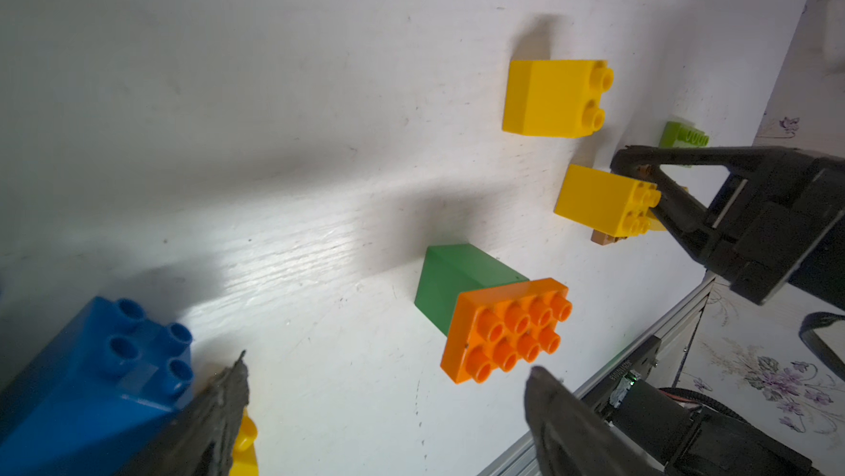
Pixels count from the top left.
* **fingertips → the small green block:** 2.5 in
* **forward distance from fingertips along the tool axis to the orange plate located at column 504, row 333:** 1.0 in
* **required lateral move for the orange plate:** right
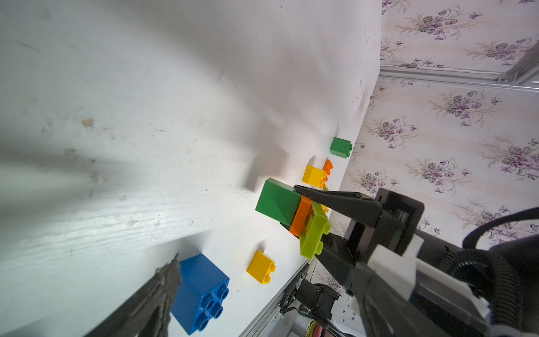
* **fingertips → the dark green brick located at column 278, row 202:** 3.9 in
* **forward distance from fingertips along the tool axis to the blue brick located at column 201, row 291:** 0.9 in
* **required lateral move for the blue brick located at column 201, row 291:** left
